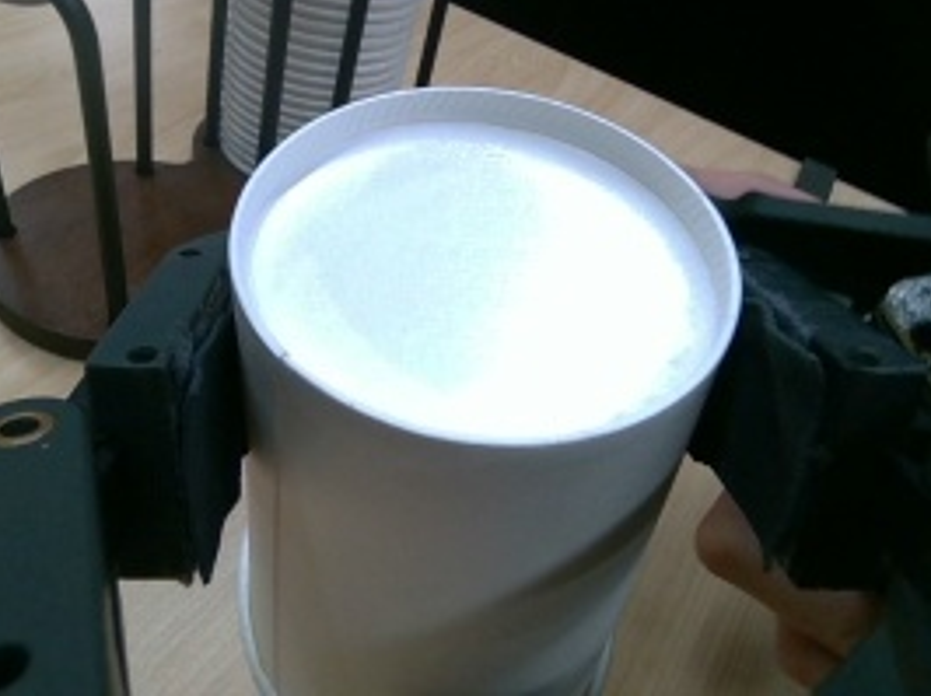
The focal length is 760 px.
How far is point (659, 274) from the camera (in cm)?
9.0
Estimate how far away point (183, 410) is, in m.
0.078
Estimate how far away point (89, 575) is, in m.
0.055
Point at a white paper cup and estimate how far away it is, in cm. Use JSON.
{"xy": [484, 274], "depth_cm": 8.9}
